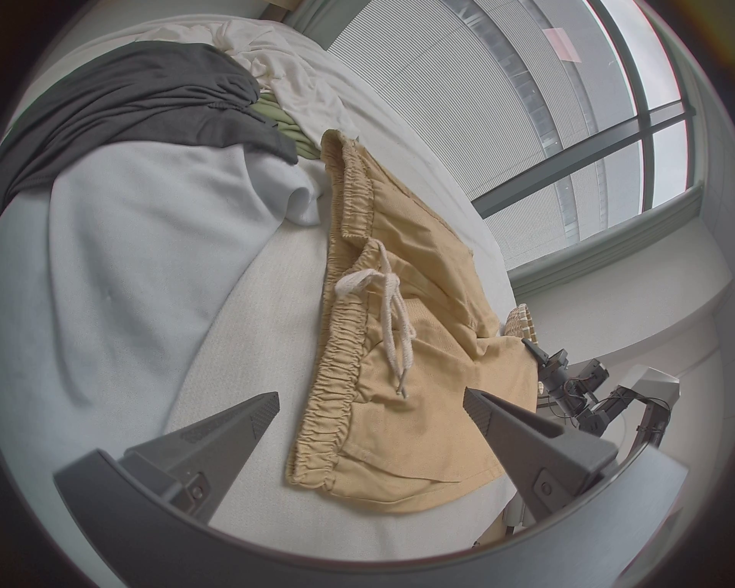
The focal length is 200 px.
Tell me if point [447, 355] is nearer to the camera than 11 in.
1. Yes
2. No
1.
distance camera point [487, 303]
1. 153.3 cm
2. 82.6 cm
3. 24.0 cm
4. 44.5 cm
4.
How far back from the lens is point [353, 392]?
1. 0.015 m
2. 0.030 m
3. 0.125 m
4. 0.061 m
3.
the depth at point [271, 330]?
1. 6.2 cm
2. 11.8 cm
2.
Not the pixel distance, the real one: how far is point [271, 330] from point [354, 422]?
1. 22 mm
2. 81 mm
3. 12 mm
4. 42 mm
2.
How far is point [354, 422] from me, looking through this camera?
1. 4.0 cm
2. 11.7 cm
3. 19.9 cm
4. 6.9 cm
2.
